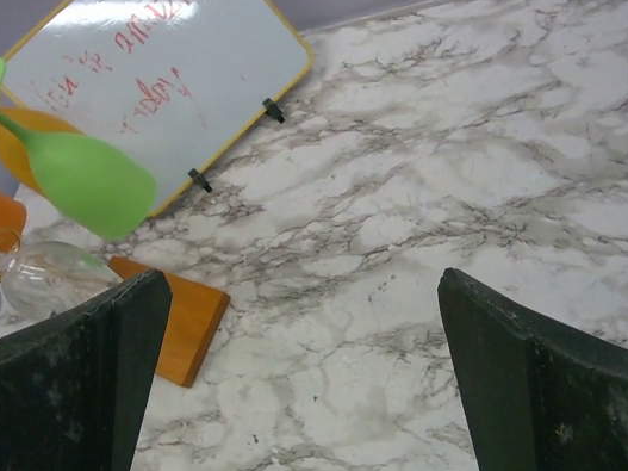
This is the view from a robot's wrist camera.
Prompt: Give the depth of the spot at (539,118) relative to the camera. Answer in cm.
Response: 54.6 cm.

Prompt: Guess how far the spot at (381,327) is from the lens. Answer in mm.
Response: 511 mm.

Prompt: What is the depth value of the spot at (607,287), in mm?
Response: 444 mm.

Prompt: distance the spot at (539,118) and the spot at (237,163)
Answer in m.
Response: 0.412 m.

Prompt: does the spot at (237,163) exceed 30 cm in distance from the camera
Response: Yes.

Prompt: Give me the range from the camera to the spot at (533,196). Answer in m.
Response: 0.509 m.

